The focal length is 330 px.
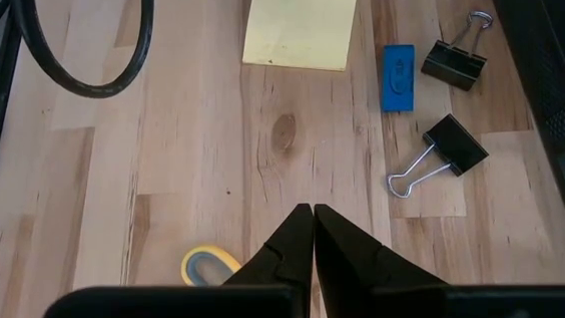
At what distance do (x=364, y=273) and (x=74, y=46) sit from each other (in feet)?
1.057

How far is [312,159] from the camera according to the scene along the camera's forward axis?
215mm

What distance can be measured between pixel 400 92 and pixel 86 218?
24.0 centimetres

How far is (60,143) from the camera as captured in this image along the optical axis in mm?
262

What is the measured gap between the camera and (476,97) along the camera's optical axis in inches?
7.95

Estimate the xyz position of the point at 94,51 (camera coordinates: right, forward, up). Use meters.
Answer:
(-0.161, 0.278, 0.092)

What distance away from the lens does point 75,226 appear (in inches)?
9.48

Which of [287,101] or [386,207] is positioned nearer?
[386,207]

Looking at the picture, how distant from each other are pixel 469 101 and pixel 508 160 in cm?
4.2

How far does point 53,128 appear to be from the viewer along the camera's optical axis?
26.7cm

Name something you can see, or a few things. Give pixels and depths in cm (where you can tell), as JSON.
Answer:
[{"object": "blue block", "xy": [398, 76], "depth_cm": 21.0}, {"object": "loose black cable", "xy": [95, 90]}]

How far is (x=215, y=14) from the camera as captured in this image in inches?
10.26

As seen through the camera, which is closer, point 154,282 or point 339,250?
point 339,250

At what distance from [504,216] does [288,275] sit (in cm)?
17.6

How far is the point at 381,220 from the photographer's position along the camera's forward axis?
19.7cm

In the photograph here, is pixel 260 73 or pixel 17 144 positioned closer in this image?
pixel 260 73

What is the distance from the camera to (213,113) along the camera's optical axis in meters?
0.239

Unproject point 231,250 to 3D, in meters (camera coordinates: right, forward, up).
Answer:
(-0.033, 0.212, -0.060)
